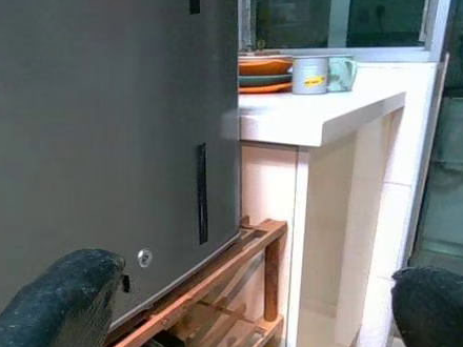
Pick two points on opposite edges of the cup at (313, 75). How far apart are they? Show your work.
Physical size ≈ 7.5 cm
Edges: (293, 75), (327, 75)
Size in pixels = 327 − 293 = 34 px
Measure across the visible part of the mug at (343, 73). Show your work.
Physical size ≈ 6.2 cm
Edges: (328, 73), (356, 73)
Size in pixels = 356 − 328 = 28 px
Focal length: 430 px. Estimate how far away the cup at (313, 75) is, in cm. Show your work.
Depth = focal length × physical size / size in pixels = 430 × 7.5 / 34 = 94.9 cm
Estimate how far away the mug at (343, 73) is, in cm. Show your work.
Depth = focal length × physical size / size in pixels = 430 × 6.2 / 28 = 95.2 cm
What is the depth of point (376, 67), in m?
0.98
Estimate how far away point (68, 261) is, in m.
0.09
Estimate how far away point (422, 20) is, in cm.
106.5
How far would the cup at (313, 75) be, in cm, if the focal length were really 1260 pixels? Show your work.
Depth = focal length × physical size / size in pixels = 1260 × 7.5 / 34 = 277.9 cm
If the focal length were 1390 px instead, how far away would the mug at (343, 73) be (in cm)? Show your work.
Depth = focal length × physical size / size in pixels = 1390 × 6.2 / 28 = 307.8 cm
